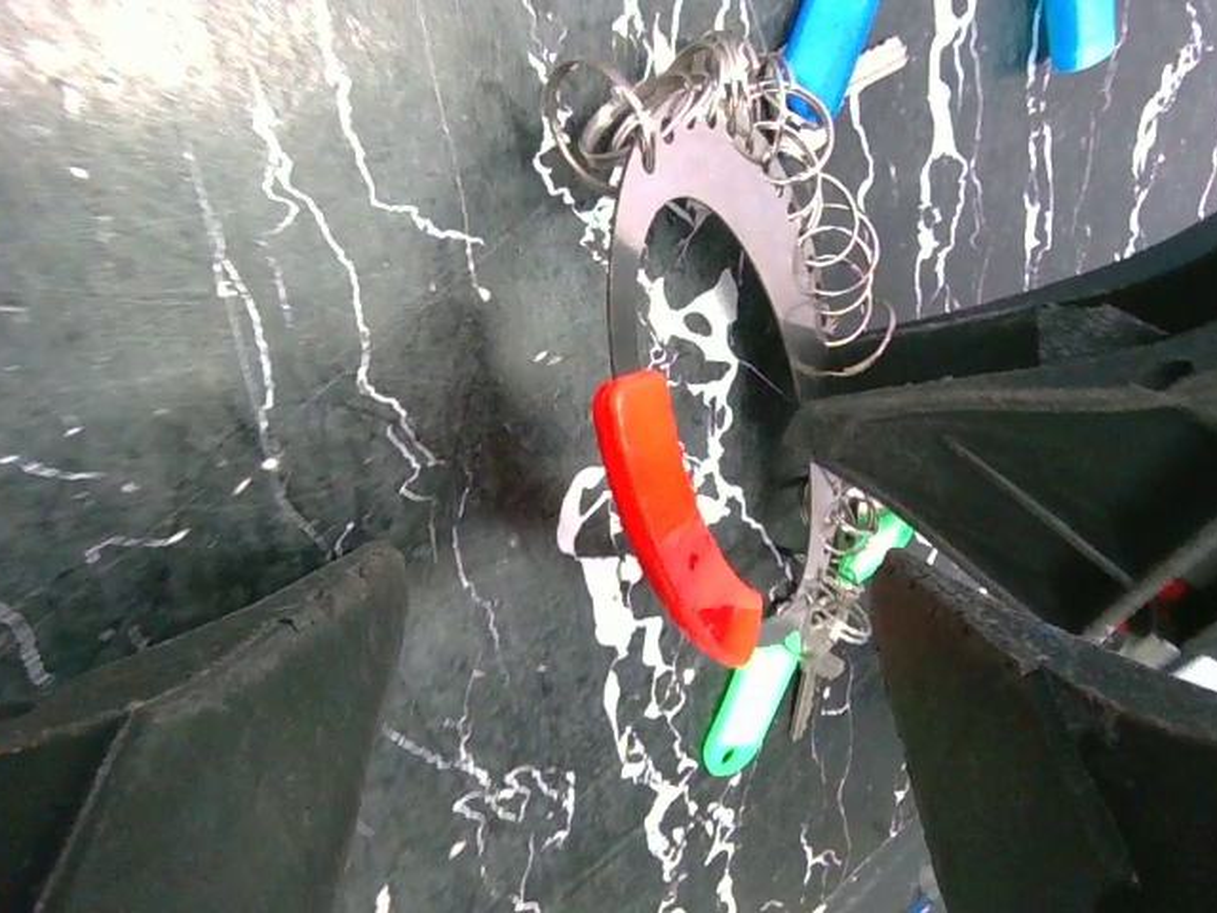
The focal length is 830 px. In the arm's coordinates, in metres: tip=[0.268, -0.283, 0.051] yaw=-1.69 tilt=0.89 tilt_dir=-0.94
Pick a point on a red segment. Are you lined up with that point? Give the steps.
Red segment: at (666, 514)
Spot straight below the gripper: (635, 562)
Error right in the picture ≈ 0.002 m
Error up in the picture ≈ 0.010 m
Picture right, in the arm's axes = (cos(yaw), sin(yaw)) = (cos(-1.69), sin(-1.69)) = (-0.119, -0.993)
Picture up, in the arm's axes = (-sin(yaw), cos(yaw)) = (0.993, -0.119)
Move = error right × picture right + error up × picture up = 0.002 × (-0.119, -0.993) + 0.010 × (0.993, -0.119) = (0.010, -0.003) m
Target = tip + move = (0.268, -0.283) + (0.010, -0.003) = (0.278, -0.286) m
Length of the move = √(0.010² + (-0.003)²) = 0.010 m
Lined up (within 0.02 m)? 0.010 < 0.02, so yes
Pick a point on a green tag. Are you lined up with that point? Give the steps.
Green tag: at (746, 700)
Spot straight below the gripper: (635, 562)
Error right in the picture ≈ 0.066 m
Error up in the picture ≈ -0.074 m
Picture right, in the arm's axes = (cos(yaw), sin(yaw)) = (cos(-1.69), sin(-1.69)) = (-0.119, -0.993)
Picture up, in the arm's axes = (-sin(yaw), cos(yaw)) = (0.993, -0.119)
Move = error right × picture right + error up × picture up = 0.066 × (-0.119, -0.993) + (-0.074) × (0.993, -0.119) = (-0.081, -0.057) m
Target = tip + move = (0.268, -0.283) + (-0.081, -0.057) = (0.187, -0.340) m
Length of the move = √((-0.081)² + (-0.057)²) = 0.099 m
Lined up (within 0.02 m)? 0.099 ≥ 0.02, so no
